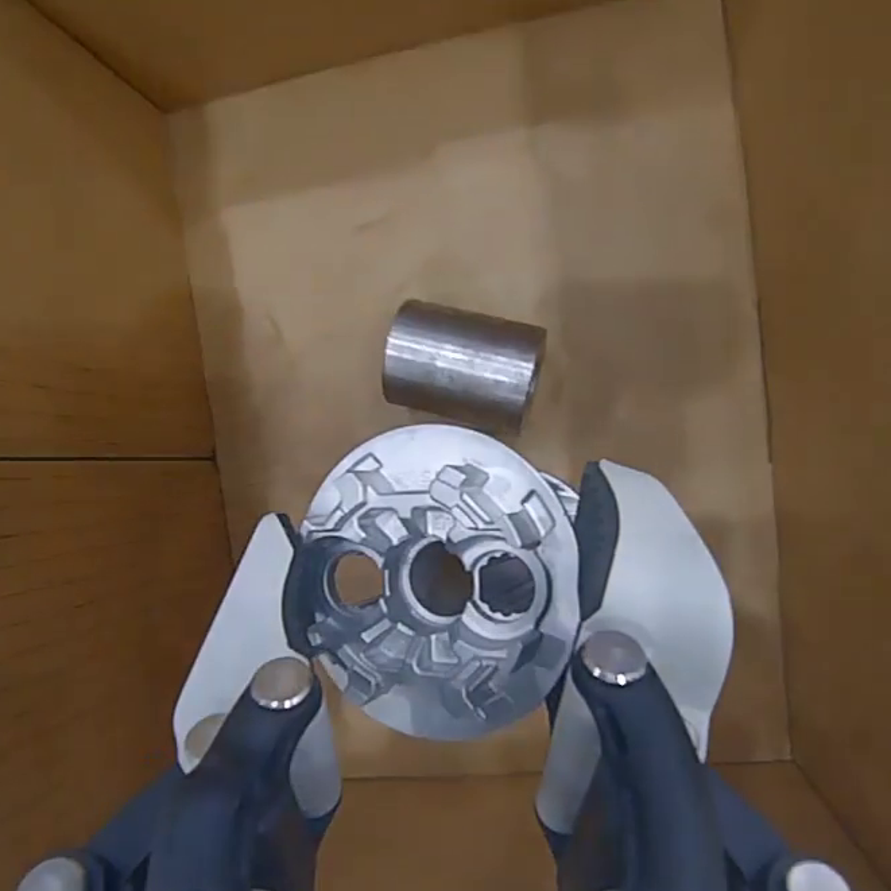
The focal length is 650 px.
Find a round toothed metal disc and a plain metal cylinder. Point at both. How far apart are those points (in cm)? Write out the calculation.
Round toothed metal disc: pixel (430, 599), depth ≈ 12.2 cm
Plain metal cylinder: pixel (464, 368), depth ≈ 21.0 cm
Gap across the image ≈ 6.0 cm
Depth gap = 21.0 - 12.2 = 8.8 cm
Straight-line distance = √(gap across the image² + depth gap²) = √(6.0² + 8.8²) = 10.7 cm
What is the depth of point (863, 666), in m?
0.179
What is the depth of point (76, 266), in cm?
19.5
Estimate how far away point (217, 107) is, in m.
0.252
